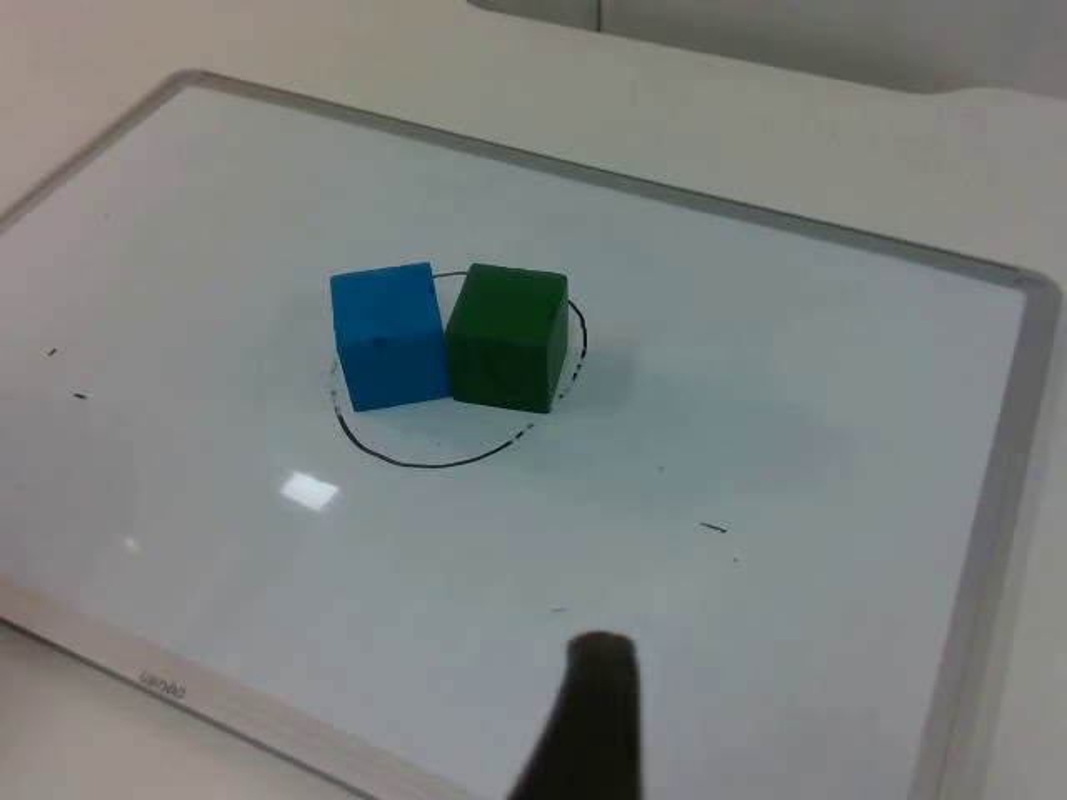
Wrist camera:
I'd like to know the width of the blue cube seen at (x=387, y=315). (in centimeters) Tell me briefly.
About 4.8 cm across.
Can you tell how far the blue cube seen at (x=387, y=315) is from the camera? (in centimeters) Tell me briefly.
47.4 cm.
